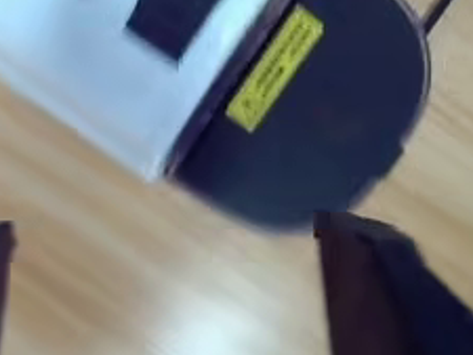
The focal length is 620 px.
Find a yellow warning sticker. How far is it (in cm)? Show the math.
Position in the image: (297, 38)
Edge pixels: (237, 123), (312, 15)
Apparent size = sqrt((312 - 237)^2 + (123 - 15)^2) = 131 px
Physical size: about 4.8 cm
Depth = focal length * physical size / apparent size = 620 * 4.8 / 131 = 22.7 cm
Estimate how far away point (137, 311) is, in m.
0.409
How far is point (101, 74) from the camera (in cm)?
19.5
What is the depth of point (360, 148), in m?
0.234
